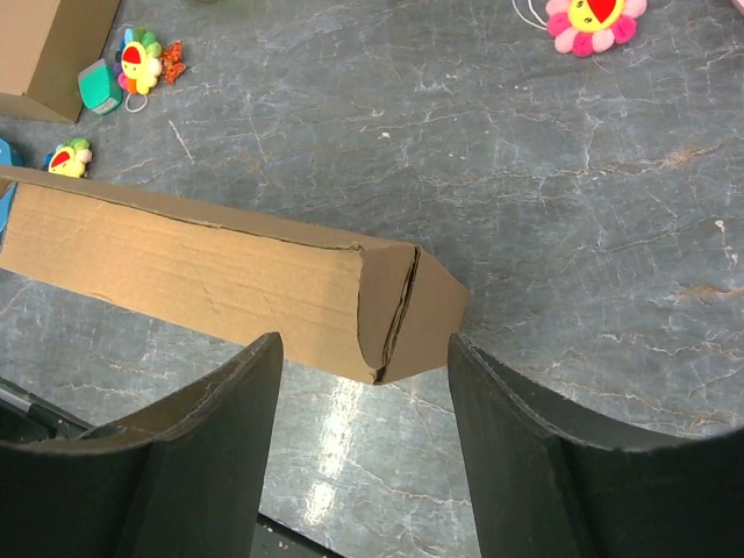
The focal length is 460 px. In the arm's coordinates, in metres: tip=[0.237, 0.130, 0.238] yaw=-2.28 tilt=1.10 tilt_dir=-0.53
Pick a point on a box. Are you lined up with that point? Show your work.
Box: pixel (365, 308)
Going straight down, the gripper lands at: (404, 351)
Gap right in the picture ≈ -0.005 m
Gap up in the picture ≈ 0.014 m
Picture right, in the arm's axes = (cos(yaw), sin(yaw)) = (cos(-2.28), sin(-2.28)) = (-0.651, -0.759)
Picture up, in the arm's axes = (-sin(yaw), cos(yaw)) = (0.759, -0.651)
Move = gap right · picture right + gap up · picture up = -0.005 · (-0.651, -0.759) + 0.014 · (0.759, -0.651) = (0.014, -0.005) m
New position = tip + move = (0.237, 0.130) + (0.014, -0.005) = (0.251, 0.125) m
Distance to move = √(0.014² + (-0.005)²) = 0.015 m
Lined up (within 0.02 m)? 0.015 < 0.02, so yes
